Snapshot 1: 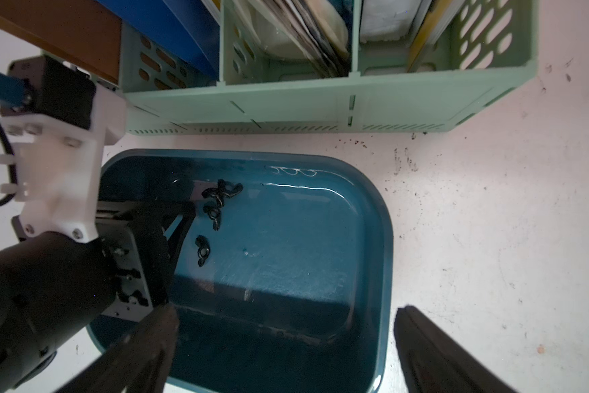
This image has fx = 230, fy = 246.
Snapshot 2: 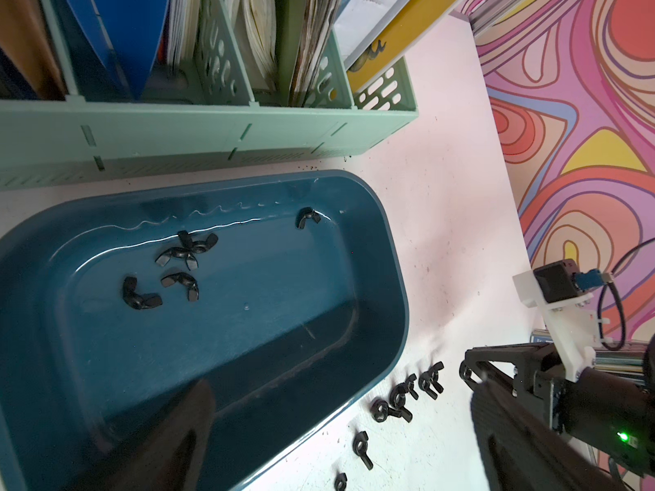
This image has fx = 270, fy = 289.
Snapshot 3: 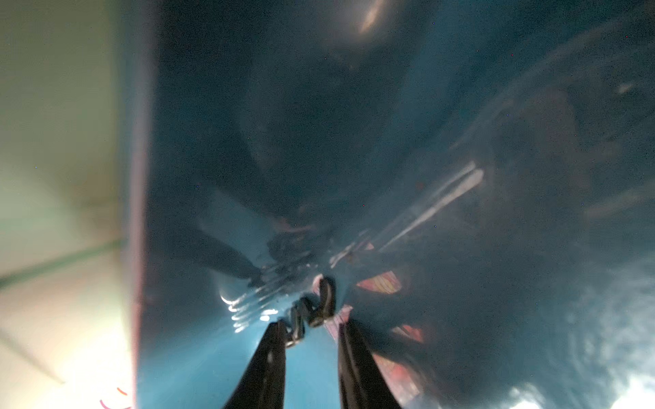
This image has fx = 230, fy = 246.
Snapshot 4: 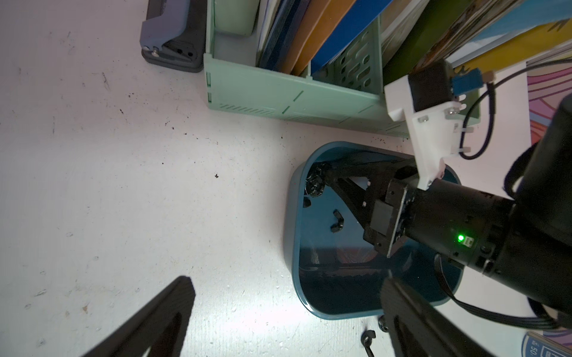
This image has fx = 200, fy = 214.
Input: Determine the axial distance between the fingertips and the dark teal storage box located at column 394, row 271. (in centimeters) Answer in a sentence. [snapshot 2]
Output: The remaining forward travel before the fingers are even with the dark teal storage box located at column 394, row 271 is 15.0 cm.
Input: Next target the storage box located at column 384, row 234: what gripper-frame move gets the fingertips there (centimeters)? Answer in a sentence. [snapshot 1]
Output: Expressed in the hand's own frame, the displacement to the storage box located at column 384, row 234 is 5.7 cm right, 0.3 cm up and 5.1 cm forward.
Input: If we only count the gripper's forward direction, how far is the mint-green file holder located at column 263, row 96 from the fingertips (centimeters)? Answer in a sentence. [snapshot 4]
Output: Only counting the approach direction, the mint-green file holder located at column 263, row 96 is forward of the fingertip plane by 13.9 cm.
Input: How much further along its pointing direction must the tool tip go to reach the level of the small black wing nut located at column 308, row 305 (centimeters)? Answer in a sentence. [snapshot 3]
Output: The fingertips would draw level with the small black wing nut located at column 308, row 305 after a forward move of 1.4 cm.
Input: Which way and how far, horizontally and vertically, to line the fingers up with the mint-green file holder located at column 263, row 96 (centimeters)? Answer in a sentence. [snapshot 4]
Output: The lateral and vertical move bringing the gripper in line with the mint-green file holder located at column 263, row 96 is 2.3 cm left and 6.5 cm up.
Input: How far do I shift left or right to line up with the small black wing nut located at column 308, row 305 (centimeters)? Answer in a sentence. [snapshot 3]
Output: The side offset from the fingertips to the small black wing nut located at column 308, row 305 works out to 0.4 cm left.
